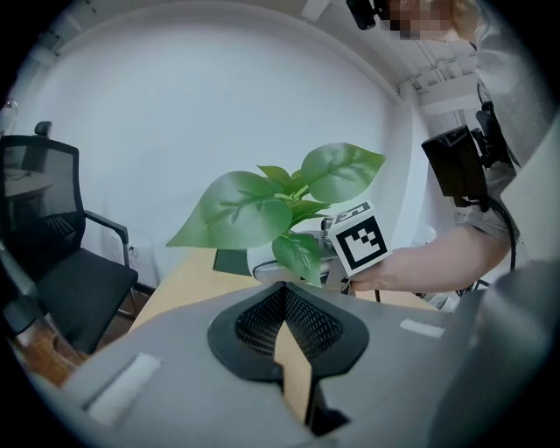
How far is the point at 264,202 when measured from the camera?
0.342ft

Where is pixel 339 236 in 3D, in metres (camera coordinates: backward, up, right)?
(-0.152, -0.019, 0.070)

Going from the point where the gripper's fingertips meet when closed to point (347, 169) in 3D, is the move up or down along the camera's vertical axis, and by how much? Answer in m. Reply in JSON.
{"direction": "up", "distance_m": 0.099}

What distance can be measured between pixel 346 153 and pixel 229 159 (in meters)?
0.742

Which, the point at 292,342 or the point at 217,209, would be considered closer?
the point at 217,209

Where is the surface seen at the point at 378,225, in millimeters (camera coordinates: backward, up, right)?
(-138, -5, 115)

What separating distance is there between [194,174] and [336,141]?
96.9 cm

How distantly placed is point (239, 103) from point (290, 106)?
1.056 ft

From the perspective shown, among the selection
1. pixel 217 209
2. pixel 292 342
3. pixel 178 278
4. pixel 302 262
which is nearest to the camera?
pixel 217 209

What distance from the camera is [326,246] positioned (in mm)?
186

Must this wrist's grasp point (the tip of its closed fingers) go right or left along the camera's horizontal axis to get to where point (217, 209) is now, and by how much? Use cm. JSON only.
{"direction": "left", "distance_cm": 5.8}

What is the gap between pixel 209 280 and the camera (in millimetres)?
255

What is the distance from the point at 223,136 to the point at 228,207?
77.9cm

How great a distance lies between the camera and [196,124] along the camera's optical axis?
579 millimetres

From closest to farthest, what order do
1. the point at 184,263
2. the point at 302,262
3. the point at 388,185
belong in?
1. the point at 302,262
2. the point at 184,263
3. the point at 388,185

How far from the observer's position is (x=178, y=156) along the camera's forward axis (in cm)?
59.1

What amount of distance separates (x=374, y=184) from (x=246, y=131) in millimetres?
1119

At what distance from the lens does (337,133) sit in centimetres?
83.2

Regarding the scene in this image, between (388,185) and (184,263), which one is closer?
(184,263)

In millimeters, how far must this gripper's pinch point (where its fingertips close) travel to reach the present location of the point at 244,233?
59

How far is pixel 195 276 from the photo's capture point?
0.248 m

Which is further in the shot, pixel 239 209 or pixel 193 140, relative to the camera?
pixel 193 140

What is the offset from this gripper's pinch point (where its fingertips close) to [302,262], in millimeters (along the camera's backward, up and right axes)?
(-39, 5, 15)

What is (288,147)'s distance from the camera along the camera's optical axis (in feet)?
2.497

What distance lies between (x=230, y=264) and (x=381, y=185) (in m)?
1.390

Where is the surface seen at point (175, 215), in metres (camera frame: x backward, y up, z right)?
(-0.654, 0.033, -0.627)

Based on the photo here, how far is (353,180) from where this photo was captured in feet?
0.341
